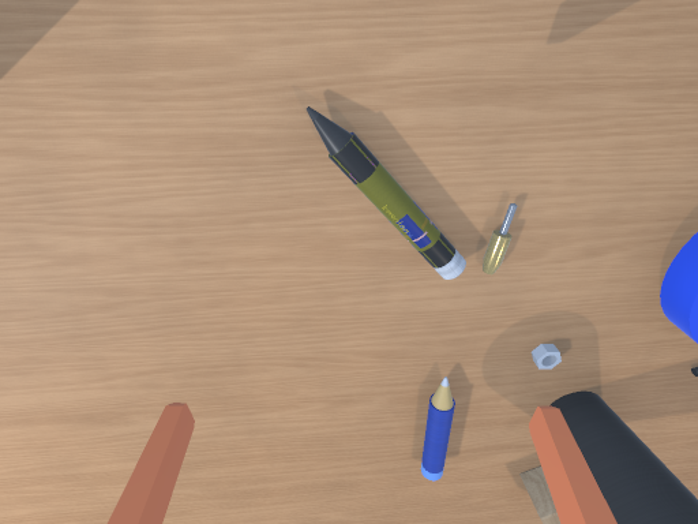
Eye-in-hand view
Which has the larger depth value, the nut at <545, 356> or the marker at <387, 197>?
nut
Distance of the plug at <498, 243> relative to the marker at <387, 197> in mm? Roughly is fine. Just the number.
73
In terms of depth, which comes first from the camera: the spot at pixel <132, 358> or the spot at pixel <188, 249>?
spot at pixel <188, 249>
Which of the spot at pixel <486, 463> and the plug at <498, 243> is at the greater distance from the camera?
spot at pixel <486, 463>
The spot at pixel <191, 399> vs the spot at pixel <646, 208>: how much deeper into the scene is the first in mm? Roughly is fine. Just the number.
46
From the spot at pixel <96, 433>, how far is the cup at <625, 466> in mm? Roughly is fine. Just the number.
355
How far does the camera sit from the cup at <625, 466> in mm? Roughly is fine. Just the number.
254
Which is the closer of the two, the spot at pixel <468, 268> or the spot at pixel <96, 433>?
spot at pixel <468, 268>
